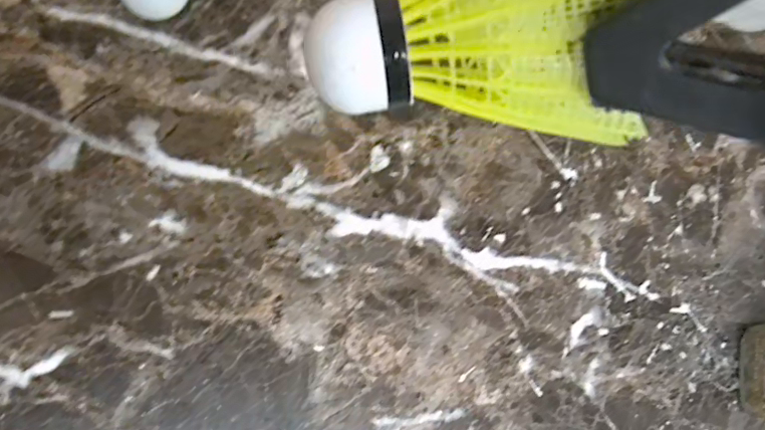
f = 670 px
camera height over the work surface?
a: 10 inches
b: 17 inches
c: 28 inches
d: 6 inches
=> a
